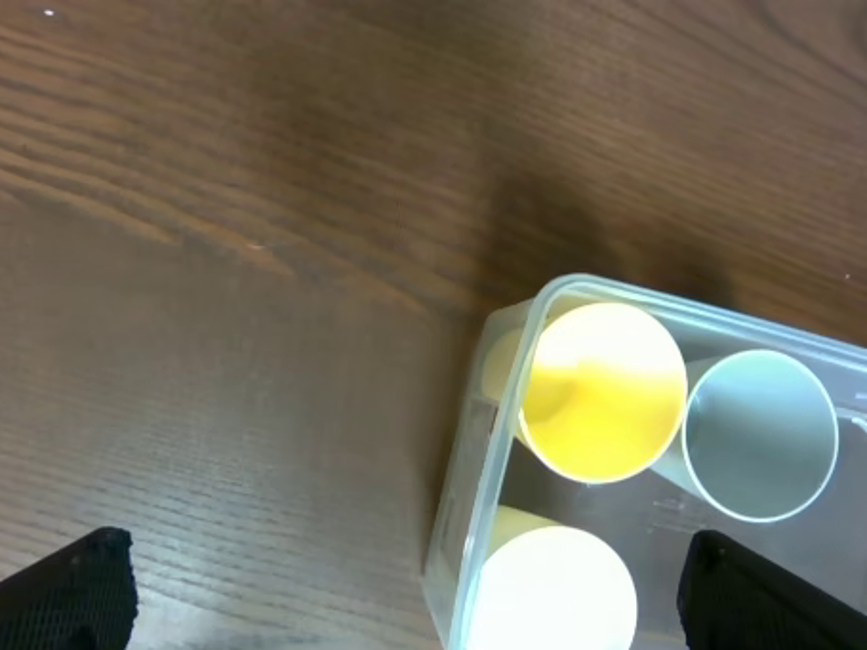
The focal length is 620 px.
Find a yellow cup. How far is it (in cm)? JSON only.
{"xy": [599, 418], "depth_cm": 31.3}
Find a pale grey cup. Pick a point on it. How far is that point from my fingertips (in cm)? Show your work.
Where the fingertips would meet: pixel (393, 563), depth ≈ 9.5 cm
Pale grey cup: pixel (751, 454), depth ≈ 31.1 cm
Forward = object depth − fingertip depth = 31.1 − 9.5 = 21.6 cm
Right of the fingertips ≈ 17.9 cm
Down from the fingertips ≈ 2.2 cm
Distance = √(forward² + right² + down²) = √(21.6² + 17.9² + 2.2²) = 28.1 cm
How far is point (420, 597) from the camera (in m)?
0.338
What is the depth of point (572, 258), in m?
0.352
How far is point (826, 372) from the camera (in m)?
0.301
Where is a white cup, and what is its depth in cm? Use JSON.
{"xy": [553, 620], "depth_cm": 25.6}
